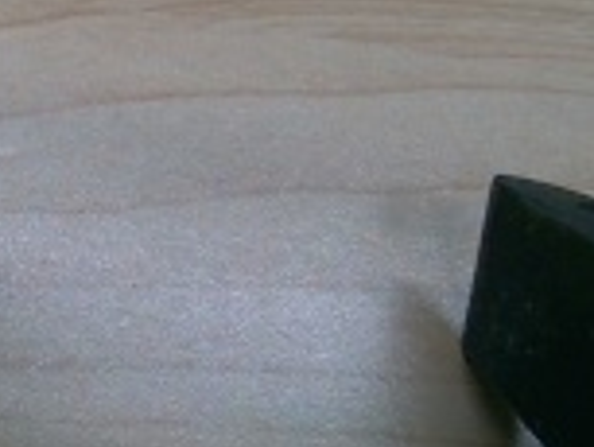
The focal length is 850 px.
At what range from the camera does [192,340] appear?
0.10 m

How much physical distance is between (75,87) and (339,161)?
0.125ft

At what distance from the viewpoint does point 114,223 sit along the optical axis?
108mm

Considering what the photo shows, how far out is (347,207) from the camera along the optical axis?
0.12 m

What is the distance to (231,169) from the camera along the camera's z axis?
116 millimetres

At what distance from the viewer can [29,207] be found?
0.11 meters

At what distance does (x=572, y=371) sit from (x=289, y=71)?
59mm

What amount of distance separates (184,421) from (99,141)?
0.04 meters

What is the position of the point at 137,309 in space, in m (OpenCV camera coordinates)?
(-0.020, 0.011, 0.104)

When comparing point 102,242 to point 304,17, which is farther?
point 304,17

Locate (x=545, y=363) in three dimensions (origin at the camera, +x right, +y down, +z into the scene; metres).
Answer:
(0.022, 0.013, 0.088)

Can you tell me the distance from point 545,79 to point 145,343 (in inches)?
2.80

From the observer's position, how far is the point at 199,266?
0.356ft

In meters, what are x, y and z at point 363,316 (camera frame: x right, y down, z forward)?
(0.008, 0.012, 0.111)

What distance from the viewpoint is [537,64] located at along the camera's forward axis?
0.13m

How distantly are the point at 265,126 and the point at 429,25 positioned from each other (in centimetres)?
3.2

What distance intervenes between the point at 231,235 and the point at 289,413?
0.02 m

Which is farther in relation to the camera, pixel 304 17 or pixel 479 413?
pixel 304 17

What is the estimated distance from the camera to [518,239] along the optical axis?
0.09m

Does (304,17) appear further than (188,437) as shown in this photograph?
Yes

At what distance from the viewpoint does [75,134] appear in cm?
11.3
